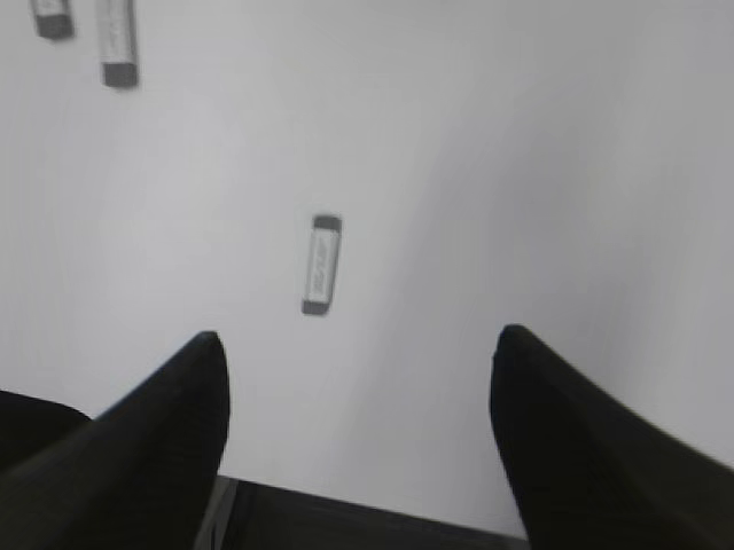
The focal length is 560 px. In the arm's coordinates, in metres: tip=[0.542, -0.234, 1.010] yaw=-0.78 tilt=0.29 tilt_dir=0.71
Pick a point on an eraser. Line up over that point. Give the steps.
Eraser: at (327, 226)
Spot straight below the gripper: (347, 246)
Gap right in the picture ≈ -0.013 m
Gap up in the picture ≈ 0.013 m
Picture right, in the arm's axes = (cos(yaw), sin(yaw)) = (cos(-0.78), sin(-0.78)) = (0.711, -0.703)
Picture up, in the arm's axes = (-sin(yaw), cos(yaw)) = (0.703, 0.711)
Move = gap right * picture right + gap up * picture up = -0.013 * (0.711, -0.703) + 0.013 * (0.703, 0.711) = (0.000, 0.018) m
New position = tip + move = (0.542, -0.234) + (0.000, 0.018) = (0.542, -0.216) m
Distance to move = sqrt(0.000^2 + 0.018^2) = 0.018 m
Lined up before moving (within 0.02 m)? 0.018 < 0.02, so yes
